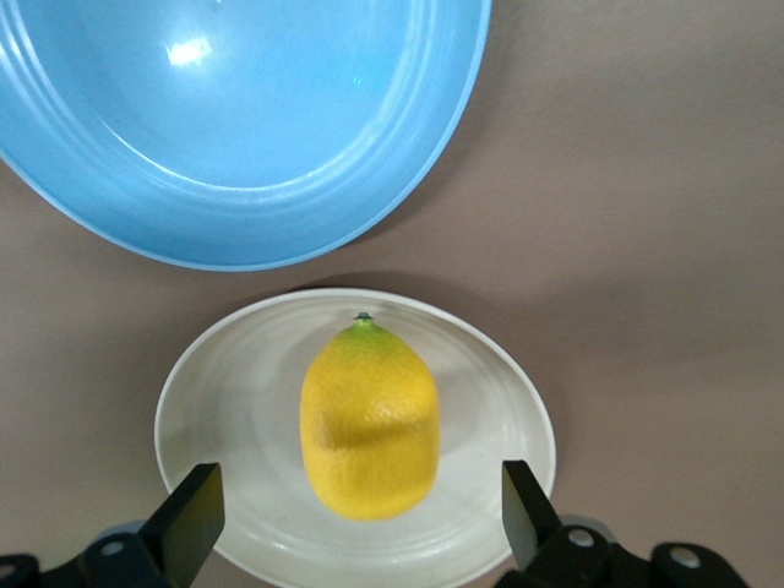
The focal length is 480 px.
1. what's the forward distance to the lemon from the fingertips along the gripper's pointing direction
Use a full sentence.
Looking down the gripper's axis, the fingertips are behind the lemon by 0.017 m.
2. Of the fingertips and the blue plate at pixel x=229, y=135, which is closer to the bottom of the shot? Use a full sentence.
The fingertips are closer to the bottom edge than the blue plate at pixel x=229, y=135.
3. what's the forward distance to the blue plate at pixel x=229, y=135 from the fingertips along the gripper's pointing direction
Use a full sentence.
Looking down the gripper's axis, the fingertips are behind the blue plate by 0.034 m.
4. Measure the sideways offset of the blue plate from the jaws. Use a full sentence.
In the left-right direction, the blue plate is displaced from the claw by 0.053 m to the left.
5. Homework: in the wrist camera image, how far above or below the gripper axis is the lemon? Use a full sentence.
In the wrist camera image, the vertical offset of the lemon from the gripper's pointing line is 0.016 m up.
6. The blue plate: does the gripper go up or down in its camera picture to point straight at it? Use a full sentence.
In the wrist camera image, pointing straight at the blue plate requires the gripper to move up.
